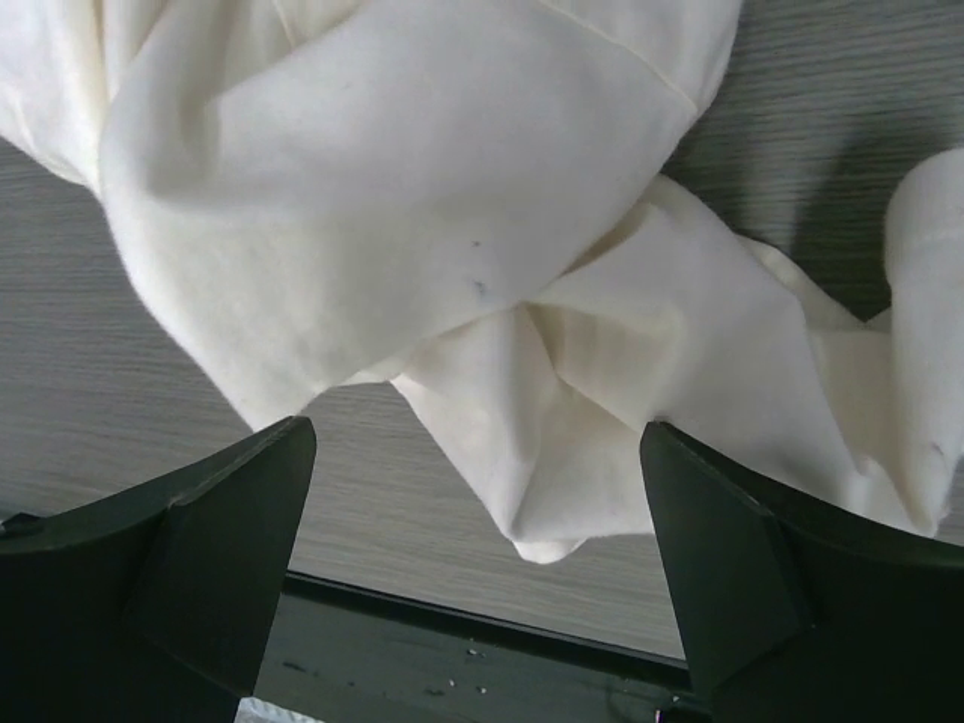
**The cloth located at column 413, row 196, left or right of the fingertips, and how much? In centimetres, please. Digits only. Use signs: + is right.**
-1.2

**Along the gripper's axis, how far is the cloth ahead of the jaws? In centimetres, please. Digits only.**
2.5

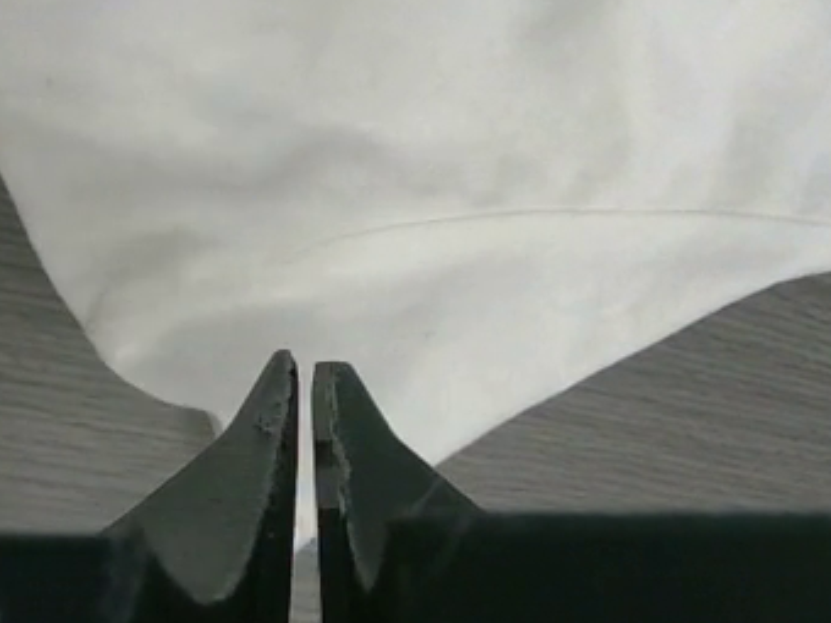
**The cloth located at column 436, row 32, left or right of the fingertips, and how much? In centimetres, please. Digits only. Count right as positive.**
2.6

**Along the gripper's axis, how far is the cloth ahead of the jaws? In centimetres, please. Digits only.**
8.4

